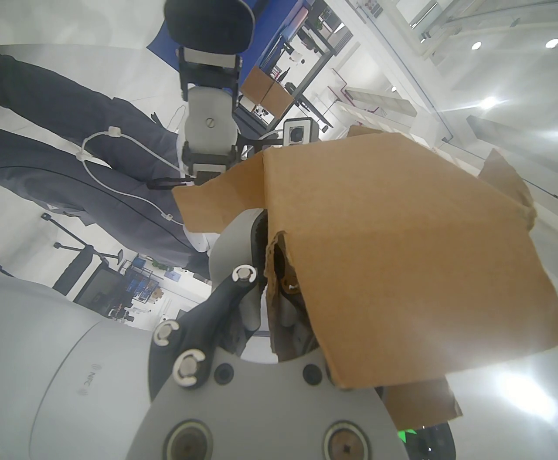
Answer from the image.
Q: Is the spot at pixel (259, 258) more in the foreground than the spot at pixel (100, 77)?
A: yes
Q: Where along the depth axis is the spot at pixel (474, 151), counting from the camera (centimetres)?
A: 430.2
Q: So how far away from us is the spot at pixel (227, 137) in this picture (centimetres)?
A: 19.6
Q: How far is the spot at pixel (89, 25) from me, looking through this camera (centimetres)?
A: 23.8
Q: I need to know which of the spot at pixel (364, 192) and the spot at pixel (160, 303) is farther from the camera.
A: spot at pixel (160, 303)
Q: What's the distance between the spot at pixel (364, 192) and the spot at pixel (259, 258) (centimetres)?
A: 5.5
